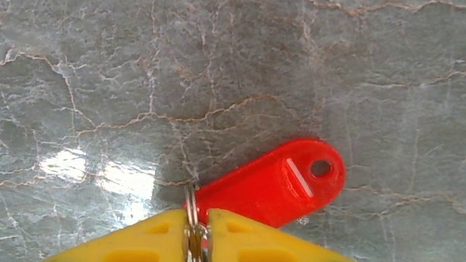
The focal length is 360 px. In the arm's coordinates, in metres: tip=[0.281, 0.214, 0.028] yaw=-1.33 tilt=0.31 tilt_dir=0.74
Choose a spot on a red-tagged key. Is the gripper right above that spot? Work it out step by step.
Red-tagged key: at (298, 177)
Spot straight below the gripper: (204, 205)
Gap right in the image ≈ 0.025 m
Gap up in the image ≈ 0.010 m
Image right, in the arm's axes = (cos(yaw), sin(yaw)) = (cos(-1.33), sin(-1.33)) = (0.238, -0.971)
Image up, in the arm's axes = (-sin(yaw), cos(yaw)) = (0.971, 0.238)
Move = gap right * image right + gap up * image up = 0.025 * (0.238, -0.971) + 0.010 * (0.971, 0.238) = (0.016, -0.022) m
Target = tip + move = (0.281, 0.214) + (0.016, -0.022) = (0.297, 0.192) m
Distance to move = sqrt(0.016^2 + (-0.022)^2) = 0.027 m
Lined up (within 0.02 m)? 0.027 >= 0.02, so no
